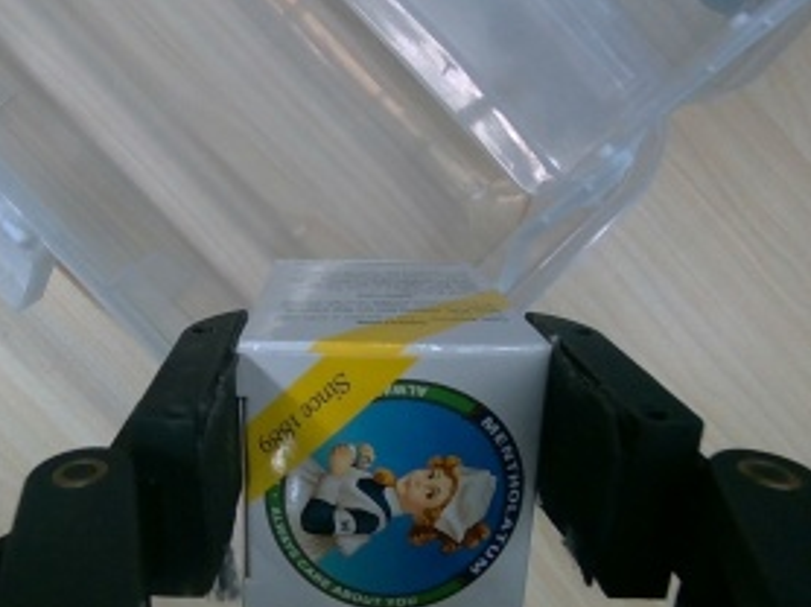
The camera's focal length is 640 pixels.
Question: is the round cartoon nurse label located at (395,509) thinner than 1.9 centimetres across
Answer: no

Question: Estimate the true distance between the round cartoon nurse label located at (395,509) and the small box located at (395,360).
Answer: 2.2 centimetres

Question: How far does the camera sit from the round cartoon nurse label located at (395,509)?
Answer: 9.1 centimetres

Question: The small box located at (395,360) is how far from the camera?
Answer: 8.7 centimetres

